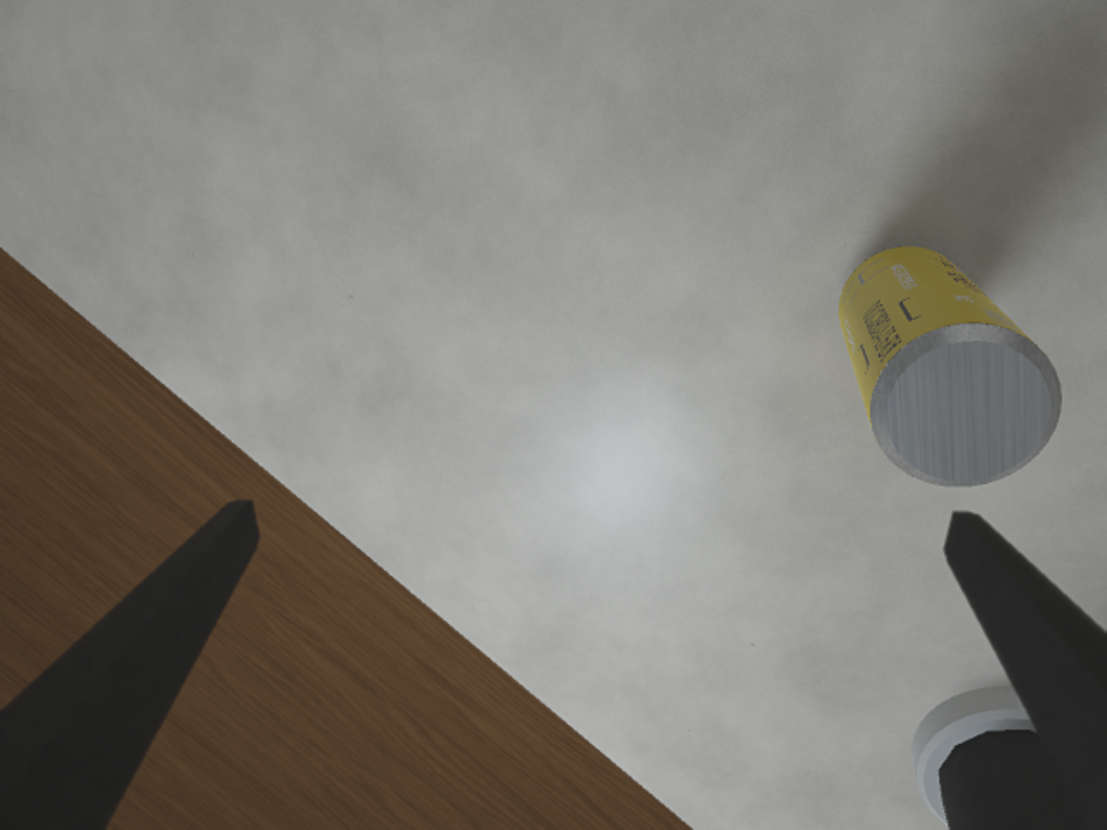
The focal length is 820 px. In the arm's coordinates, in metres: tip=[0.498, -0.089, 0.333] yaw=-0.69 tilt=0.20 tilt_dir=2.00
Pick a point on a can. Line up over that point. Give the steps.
Can: pixel (945, 370)
Where the gripper would land: (720, 202)
Gap right in the image ≈ 0.074 m
Gap up in the image ≈ -0.030 m
Image right, in the arm's axes = (cos(yaw), sin(yaw)) = (cos(-0.69), sin(-0.69)) = (0.771, -0.637)
Image up, in the arm's axes = (-sin(yaw), cos(yaw)) = (0.637, 0.771)
Move = gap right × image right + gap up × image up = 0.074 × (0.771, -0.637) + (-0.030) × (0.637, 0.771) = (0.038, -0.070) m
New position = tip + move = (0.498, -0.089) + (0.038, -0.070) = (0.536, -0.159) m
Distance to move = √(0.038² + (-0.070)²) = 0.080 m
Already lined up (within 0.02 m)? 0.080 ≥ 0.02, so no
